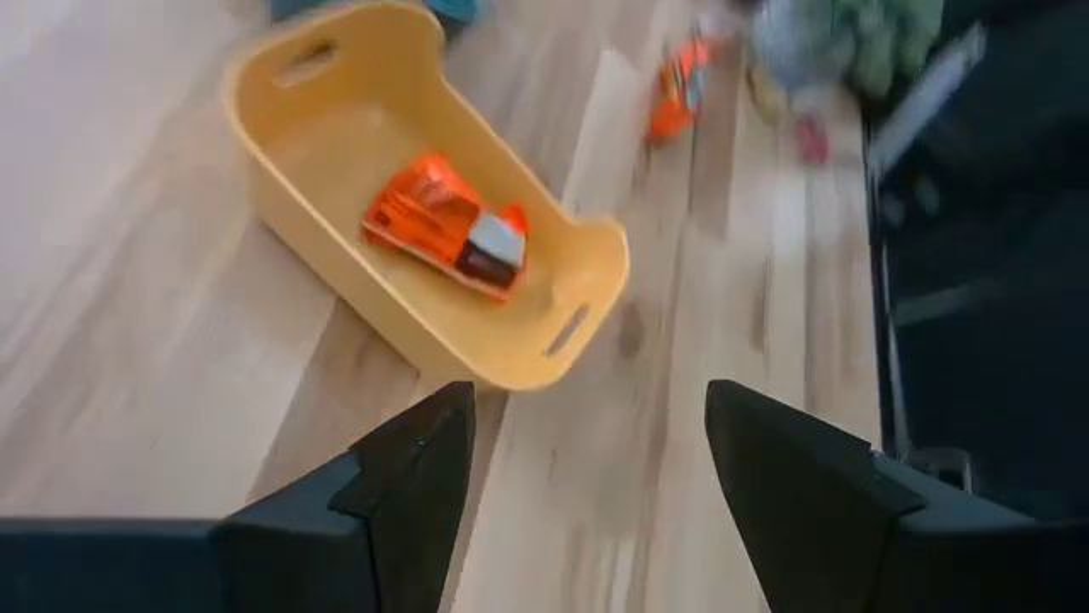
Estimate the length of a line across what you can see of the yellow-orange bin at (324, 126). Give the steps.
Actual span ≈ 15.7 cm
Edge pixels: (272, 34), (571, 366)
Span in the image = √((571 − 272)² + (366 − 34)²) = 447 px
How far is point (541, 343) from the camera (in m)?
0.241
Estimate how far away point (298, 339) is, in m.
0.217
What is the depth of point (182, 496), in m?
0.183
